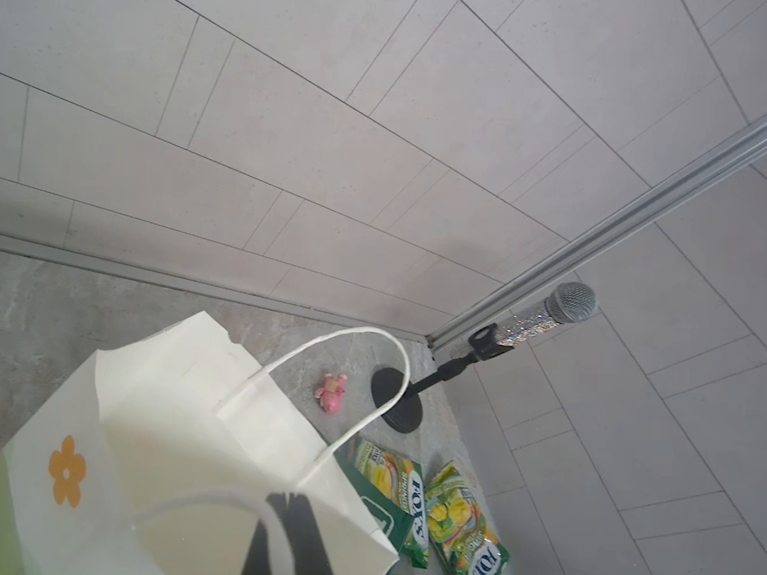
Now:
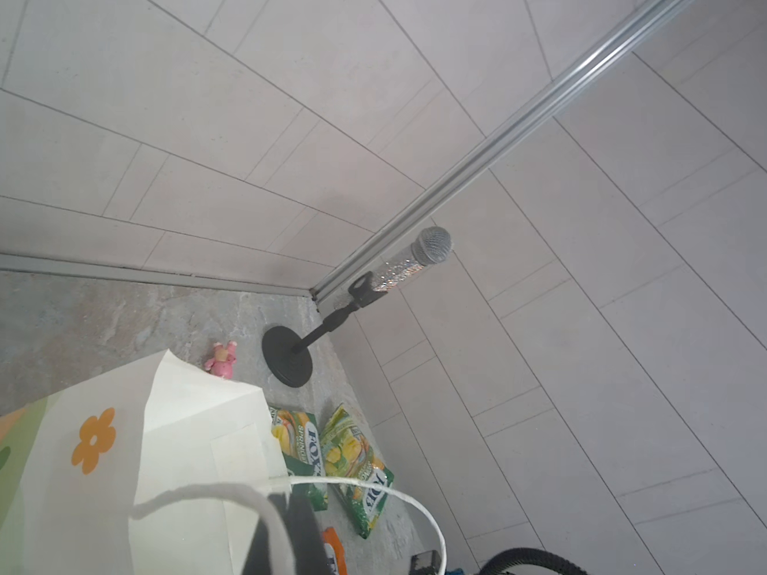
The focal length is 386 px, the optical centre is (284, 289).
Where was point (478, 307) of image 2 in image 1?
[632, 380]
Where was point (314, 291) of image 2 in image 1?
[431, 338]
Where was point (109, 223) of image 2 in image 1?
[248, 255]
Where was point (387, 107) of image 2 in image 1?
[523, 156]
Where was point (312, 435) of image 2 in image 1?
[417, 485]
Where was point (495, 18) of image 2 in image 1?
[662, 62]
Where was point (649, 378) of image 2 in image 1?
out of view
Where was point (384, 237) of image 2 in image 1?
[513, 289]
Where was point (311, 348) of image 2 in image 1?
[422, 396]
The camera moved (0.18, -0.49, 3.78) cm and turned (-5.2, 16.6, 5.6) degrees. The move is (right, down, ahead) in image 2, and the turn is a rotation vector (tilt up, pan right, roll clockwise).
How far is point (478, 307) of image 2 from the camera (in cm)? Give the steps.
Same point in image 1: (632, 380)
Lens distortion: small
With the camera's turn undone = (632, 380) rotated by (5.2, -16.6, -5.6) degrees = (469, 308)
Disparity in x = 469 - 478 = -9 px, too small to triangulate
Depth by eye ≈ 74.4 cm
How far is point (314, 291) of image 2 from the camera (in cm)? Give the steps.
Same point in image 1: (431, 338)
Lens distortion: small
With the camera's turn undone = (431, 338) rotated by (5.2, -16.6, -5.6) degrees = (314, 292)
Disparity in y = 292 - 291 = 1 px, too small to triangulate
Depth by eye ≈ 97.1 cm
